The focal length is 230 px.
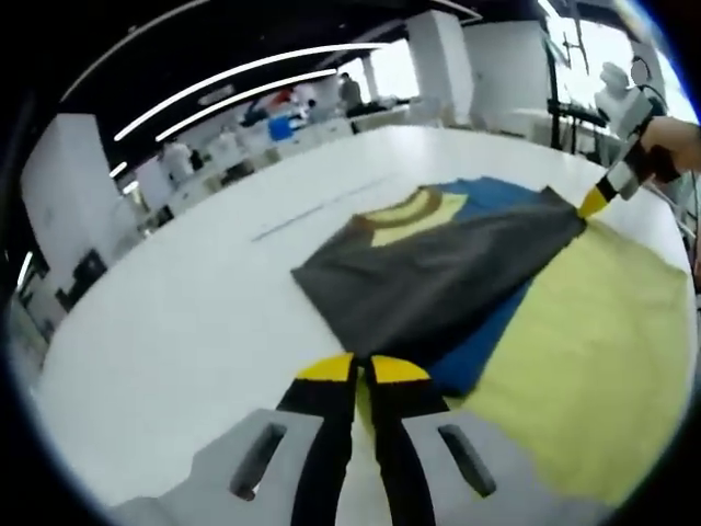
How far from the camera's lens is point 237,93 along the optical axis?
4269 millimetres

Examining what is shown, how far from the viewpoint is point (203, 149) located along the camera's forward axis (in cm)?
439.6

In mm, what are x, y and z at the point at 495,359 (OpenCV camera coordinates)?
(88, 65, 120)

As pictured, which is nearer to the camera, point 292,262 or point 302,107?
point 292,262

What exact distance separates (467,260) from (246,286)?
23.0 cm

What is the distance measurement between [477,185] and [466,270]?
200 mm

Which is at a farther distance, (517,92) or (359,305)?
(517,92)

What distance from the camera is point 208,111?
404.3 centimetres

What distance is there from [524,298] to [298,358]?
180mm

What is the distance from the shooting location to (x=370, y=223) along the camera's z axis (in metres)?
0.277

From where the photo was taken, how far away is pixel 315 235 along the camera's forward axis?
0.298 metres

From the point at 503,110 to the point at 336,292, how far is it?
4530mm

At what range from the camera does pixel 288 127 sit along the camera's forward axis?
6.520 ft

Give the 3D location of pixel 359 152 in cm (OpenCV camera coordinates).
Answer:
(0.2, -30.2, 62.4)

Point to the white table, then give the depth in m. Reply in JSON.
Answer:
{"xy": [164, 329], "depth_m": 0.211}

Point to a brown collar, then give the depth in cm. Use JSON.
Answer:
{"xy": [411, 207], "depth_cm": 29.1}

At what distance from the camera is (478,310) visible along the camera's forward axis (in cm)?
14.8

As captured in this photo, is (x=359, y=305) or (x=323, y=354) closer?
(x=323, y=354)

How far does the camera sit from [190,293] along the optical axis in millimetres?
262
